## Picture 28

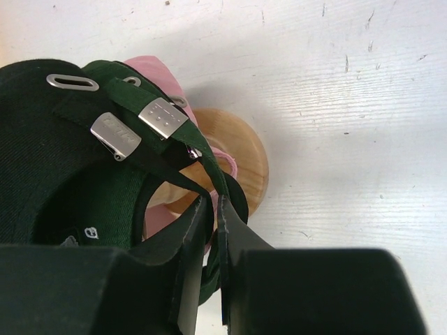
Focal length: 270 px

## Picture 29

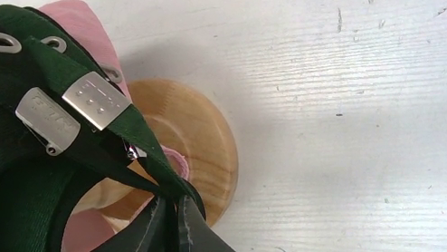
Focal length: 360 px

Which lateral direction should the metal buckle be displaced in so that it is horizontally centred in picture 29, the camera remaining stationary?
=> Right
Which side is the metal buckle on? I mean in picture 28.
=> Left
